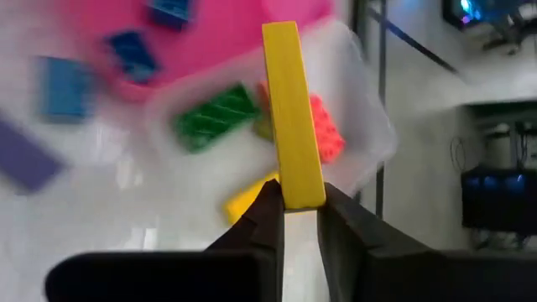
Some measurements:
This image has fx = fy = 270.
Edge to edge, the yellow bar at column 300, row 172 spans 1.3 cm.
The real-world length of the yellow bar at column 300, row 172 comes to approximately 6.8 cm.
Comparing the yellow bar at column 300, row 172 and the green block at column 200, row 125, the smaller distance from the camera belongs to the yellow bar.
